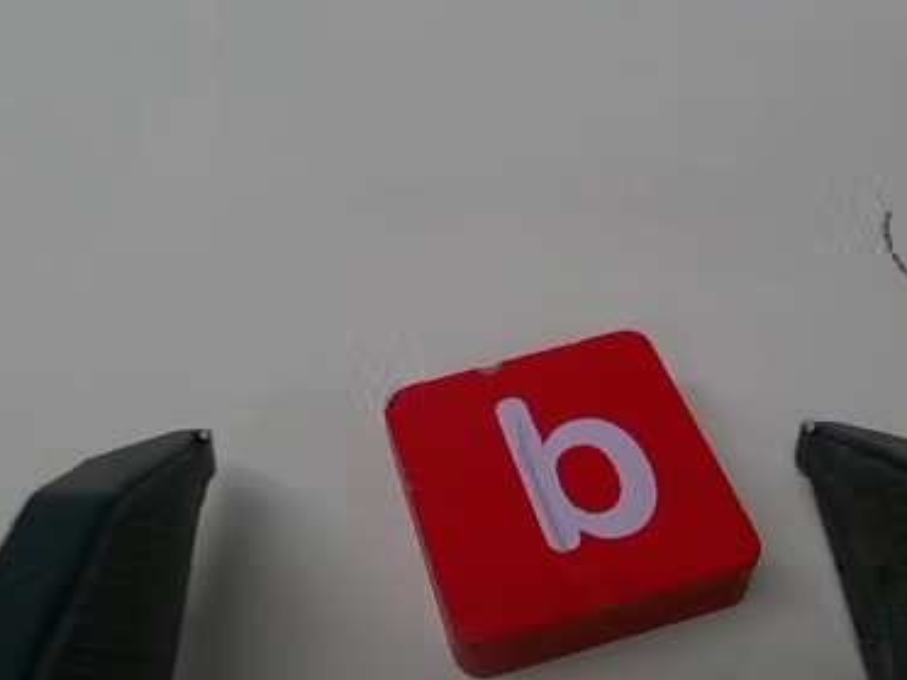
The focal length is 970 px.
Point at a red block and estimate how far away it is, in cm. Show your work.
Pixel: (579, 515)
Edges: (419, 540), (709, 455)
Apparent size = sqrt((709 - 419)^2 + (540 - 455)^2) = 302 px
Physical size ≈ 3.4 cm
Depth = focal length * physical size / apparent size = 970 * 3.4 / 302 = 10.9 cm
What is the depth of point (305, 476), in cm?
12.3
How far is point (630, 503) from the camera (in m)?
0.104
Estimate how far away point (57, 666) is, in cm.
6.1
